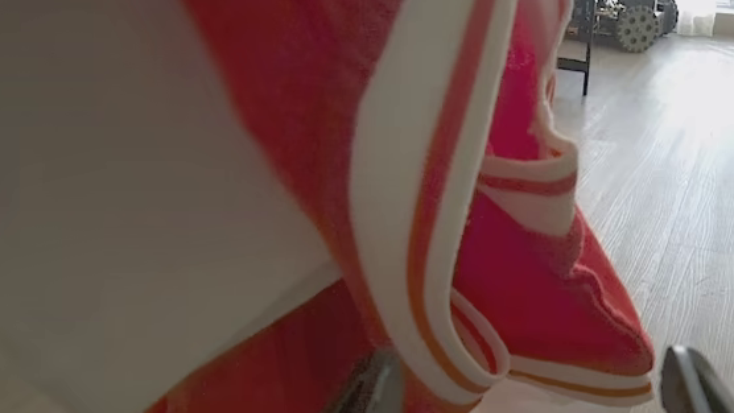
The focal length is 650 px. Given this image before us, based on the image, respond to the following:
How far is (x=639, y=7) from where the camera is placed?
3039 mm

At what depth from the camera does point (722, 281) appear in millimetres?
1098

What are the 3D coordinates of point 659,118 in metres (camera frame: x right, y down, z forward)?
(0.945, -0.297, 2.037)

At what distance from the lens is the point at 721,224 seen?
1.304 m

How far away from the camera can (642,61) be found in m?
2.812

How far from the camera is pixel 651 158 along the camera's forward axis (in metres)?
1.689

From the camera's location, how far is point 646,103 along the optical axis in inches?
86.36

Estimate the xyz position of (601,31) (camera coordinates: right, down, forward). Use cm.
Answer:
(116.4, -89.0, 321.6)

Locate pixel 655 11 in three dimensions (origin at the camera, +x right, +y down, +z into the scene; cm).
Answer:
(139.1, -96.6, 307.4)

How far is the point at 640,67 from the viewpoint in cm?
271.2

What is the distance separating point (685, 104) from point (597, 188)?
91.0 centimetres

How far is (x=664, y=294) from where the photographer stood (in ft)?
3.527

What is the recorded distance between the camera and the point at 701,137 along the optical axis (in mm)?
1837
